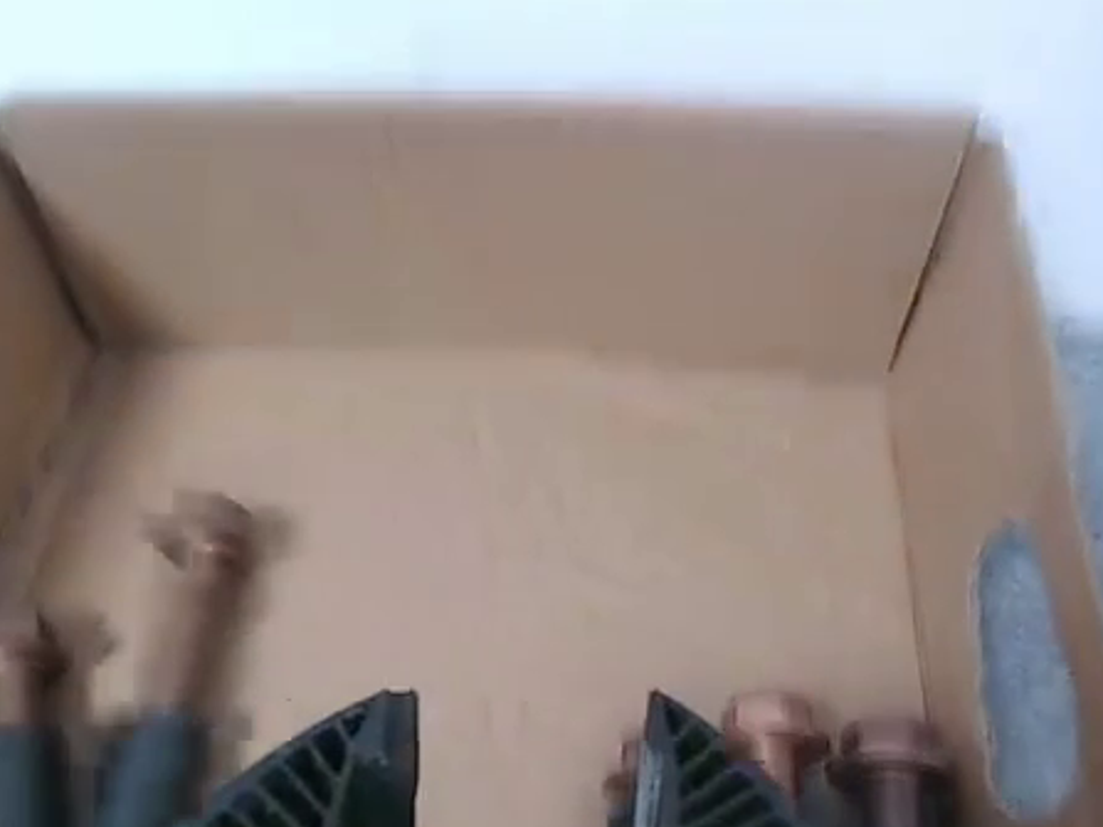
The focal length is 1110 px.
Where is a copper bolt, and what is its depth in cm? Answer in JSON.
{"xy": [771, 727], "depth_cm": 18.8}
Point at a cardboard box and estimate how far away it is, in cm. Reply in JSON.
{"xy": [613, 406], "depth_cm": 24.9}
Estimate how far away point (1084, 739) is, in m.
0.145
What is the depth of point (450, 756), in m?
0.205
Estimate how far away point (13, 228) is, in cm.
23.8
